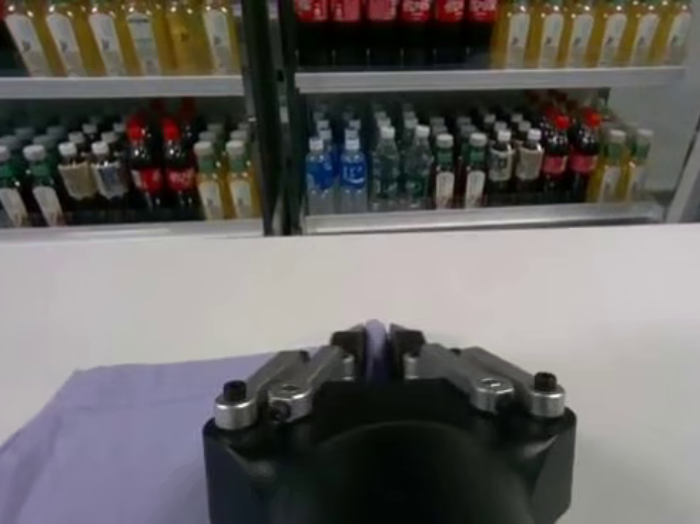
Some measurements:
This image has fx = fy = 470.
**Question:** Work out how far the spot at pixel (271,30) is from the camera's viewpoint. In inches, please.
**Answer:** About 35.3 in from the camera.

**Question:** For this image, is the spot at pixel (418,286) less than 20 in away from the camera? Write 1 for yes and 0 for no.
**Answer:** 1

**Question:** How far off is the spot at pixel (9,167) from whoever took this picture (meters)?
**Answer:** It's 1.109 m away.

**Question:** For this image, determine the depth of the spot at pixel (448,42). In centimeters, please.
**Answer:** 101.5 cm or so.

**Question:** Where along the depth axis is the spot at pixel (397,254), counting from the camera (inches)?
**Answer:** Estimated at 11.0 in.

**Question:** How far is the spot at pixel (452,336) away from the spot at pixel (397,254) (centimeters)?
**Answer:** That's roughly 7.4 cm.

